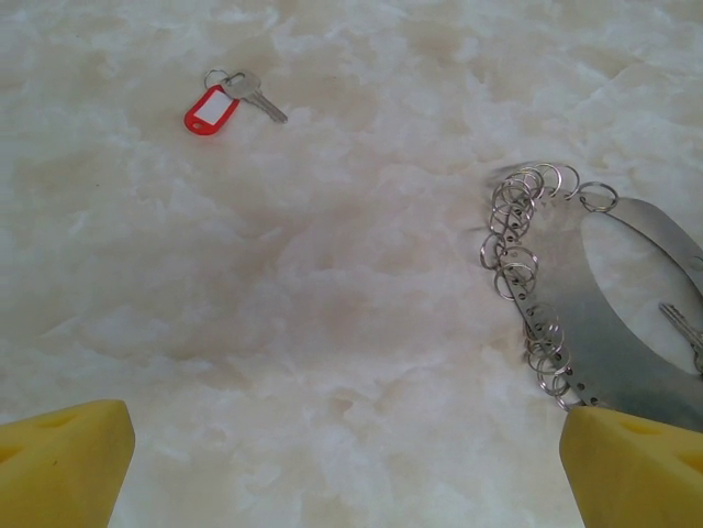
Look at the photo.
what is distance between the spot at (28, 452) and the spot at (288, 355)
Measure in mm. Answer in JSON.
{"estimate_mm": 175}
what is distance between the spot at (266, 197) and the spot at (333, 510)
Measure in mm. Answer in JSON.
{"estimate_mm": 181}
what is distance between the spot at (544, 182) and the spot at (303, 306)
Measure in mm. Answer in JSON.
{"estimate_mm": 175}
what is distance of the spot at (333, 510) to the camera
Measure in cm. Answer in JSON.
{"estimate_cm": 21.8}
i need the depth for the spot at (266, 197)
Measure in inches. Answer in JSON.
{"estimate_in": 10.7}
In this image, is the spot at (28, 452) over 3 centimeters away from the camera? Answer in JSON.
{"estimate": true}
